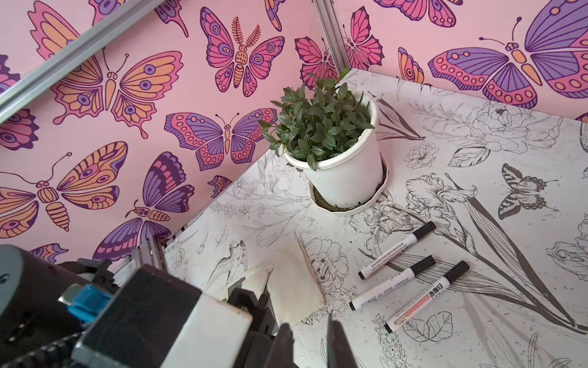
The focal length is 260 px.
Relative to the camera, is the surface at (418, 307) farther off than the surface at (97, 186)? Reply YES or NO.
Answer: NO
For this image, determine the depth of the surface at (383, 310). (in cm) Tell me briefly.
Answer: Looks like 37.2 cm.
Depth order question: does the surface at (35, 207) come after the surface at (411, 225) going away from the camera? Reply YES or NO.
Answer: YES
